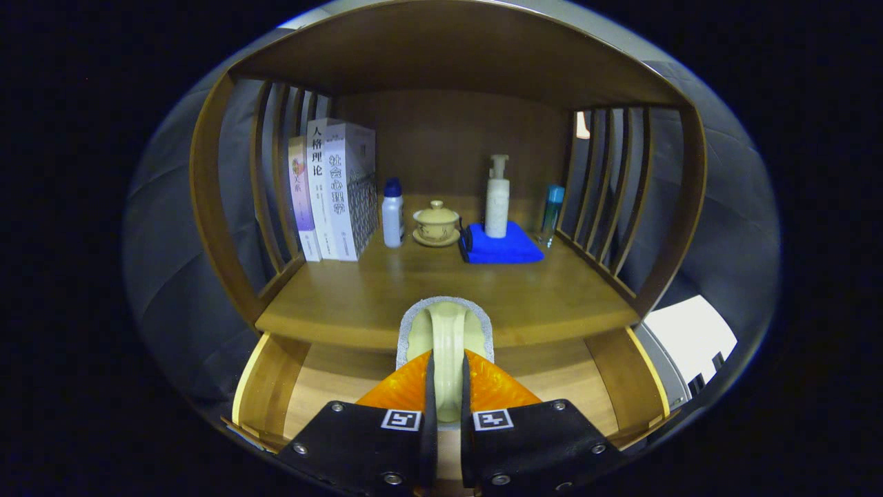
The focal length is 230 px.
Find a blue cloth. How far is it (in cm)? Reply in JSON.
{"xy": [513, 249], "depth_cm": 37.2}
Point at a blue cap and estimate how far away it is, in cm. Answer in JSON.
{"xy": [394, 187], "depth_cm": 34.8}
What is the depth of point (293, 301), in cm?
24.9
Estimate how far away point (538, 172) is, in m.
0.450
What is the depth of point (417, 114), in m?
0.368
